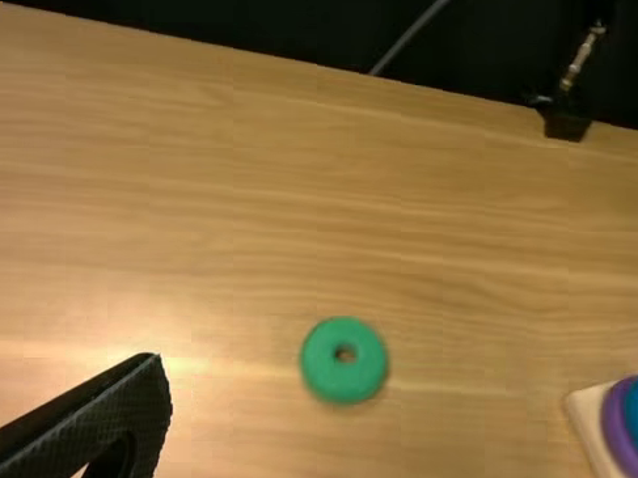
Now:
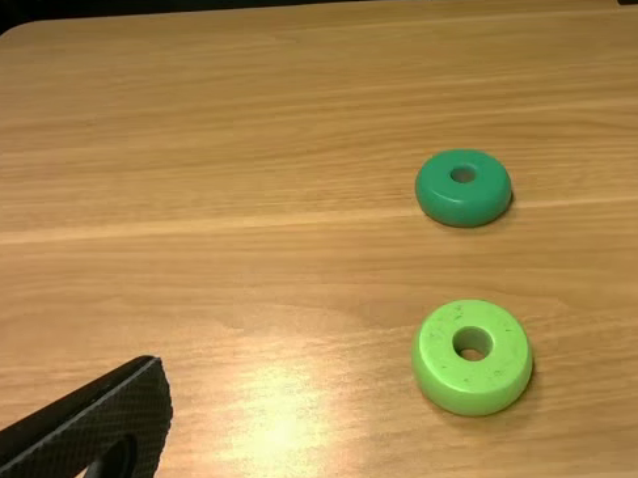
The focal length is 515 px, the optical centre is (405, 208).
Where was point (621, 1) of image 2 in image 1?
[547, 134]
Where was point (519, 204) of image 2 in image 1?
[391, 383]
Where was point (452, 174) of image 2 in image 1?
[336, 350]
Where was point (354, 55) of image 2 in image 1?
[281, 142]
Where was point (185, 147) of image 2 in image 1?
[79, 236]
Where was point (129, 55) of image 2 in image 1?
[35, 76]
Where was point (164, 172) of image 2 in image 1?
[50, 269]
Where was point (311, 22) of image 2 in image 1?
[246, 80]
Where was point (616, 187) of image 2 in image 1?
[480, 377]
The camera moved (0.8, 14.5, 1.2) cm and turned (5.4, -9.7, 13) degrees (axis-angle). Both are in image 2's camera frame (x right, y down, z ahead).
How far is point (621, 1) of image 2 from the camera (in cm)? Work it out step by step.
Same point in image 1: (547, 134)
Lens distortion: small
Corrected for the turn = (547, 134) rotated by (-5.4, 9.7, -13) degrees = (627, 138)
Shift in y = 138 - 1 = 137 px
Pixels from centre = 138 - 208 = -70 px
Depth = (focal length × move down - pixels from centre × move ahead) / shift = (515 × 14.5 - (-70) × 1.2) / 137 = (7467.5 - (-84)) / 137 = 7551.5 / 137 = 55.1 cm
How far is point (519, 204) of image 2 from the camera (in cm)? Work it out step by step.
Same point in image 1: (391, 383)
Lens distortion: small
Corrected for the turn = (391, 383) rotated by (-5.4, 9.7, -13) degrees = (527, 431)
Shift in y = 431 - 204 = 227 px
Pixels from centre = 431 - 208 = 223 px
Depth = (focal length × move down - pixels from centre × move ahead) / shift = (515 × 14.5 - 223 × 1.2) / 227 = (7467.5 - 267.6) / 227 = 7199.9 / 227 = 31.7 cm
